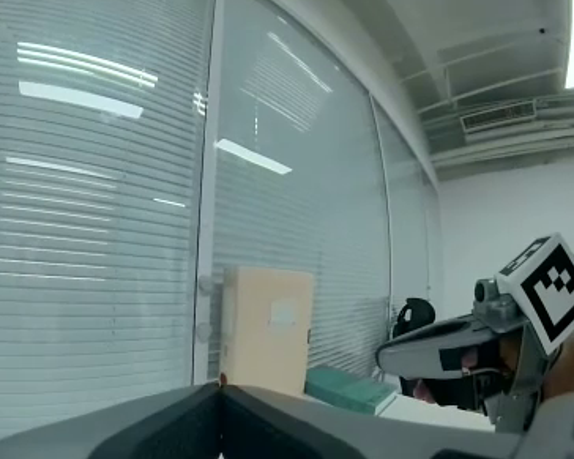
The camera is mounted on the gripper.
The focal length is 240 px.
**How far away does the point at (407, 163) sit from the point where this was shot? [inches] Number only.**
76.8

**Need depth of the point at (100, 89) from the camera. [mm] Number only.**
359

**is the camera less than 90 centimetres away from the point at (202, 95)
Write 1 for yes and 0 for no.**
1

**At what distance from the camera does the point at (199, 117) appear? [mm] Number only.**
525

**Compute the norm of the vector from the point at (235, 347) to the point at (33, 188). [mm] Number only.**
462

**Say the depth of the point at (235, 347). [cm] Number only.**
40.4

